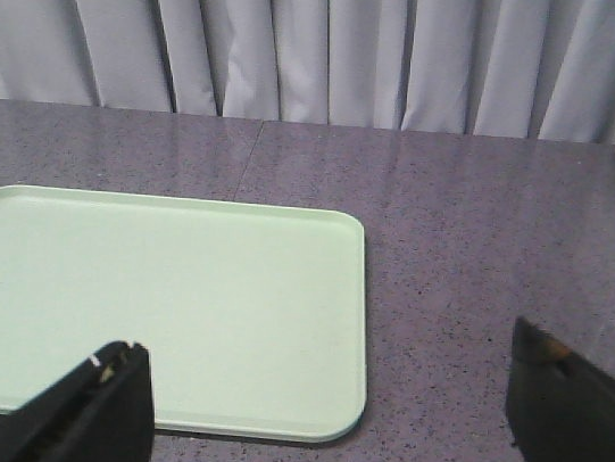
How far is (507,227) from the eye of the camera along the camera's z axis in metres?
0.57

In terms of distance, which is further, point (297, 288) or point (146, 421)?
point (297, 288)

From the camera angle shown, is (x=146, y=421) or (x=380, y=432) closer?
(x=146, y=421)

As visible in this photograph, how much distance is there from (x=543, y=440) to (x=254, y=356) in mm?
317

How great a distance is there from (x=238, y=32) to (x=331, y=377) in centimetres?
51.0

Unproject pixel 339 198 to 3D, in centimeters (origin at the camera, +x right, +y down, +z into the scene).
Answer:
(3.5, -3.5, 60.7)

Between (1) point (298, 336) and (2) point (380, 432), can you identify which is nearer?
(2) point (380, 432)

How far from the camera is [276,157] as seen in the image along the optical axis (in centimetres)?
68.3

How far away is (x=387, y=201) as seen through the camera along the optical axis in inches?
23.76

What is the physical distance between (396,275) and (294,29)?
397 millimetres

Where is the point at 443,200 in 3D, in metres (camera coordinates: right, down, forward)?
(0.149, -0.033, 0.611)

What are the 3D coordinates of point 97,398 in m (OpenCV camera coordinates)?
(-0.034, 0.027, 0.093)

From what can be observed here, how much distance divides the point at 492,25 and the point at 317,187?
0.30 m

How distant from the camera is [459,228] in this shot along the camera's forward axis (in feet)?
1.85

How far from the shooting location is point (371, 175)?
65.3 centimetres

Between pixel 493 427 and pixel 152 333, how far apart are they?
0.805ft

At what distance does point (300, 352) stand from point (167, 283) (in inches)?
5.18

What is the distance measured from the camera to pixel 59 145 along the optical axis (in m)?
0.69

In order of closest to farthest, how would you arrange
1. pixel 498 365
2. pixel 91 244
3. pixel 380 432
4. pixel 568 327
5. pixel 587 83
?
pixel 380 432 < pixel 498 365 < pixel 568 327 < pixel 91 244 < pixel 587 83

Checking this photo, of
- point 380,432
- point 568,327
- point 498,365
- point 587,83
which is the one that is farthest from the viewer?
point 587,83

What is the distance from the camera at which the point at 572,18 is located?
67.9cm

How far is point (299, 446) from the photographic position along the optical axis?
34.6 centimetres

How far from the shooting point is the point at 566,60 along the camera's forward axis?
702 millimetres
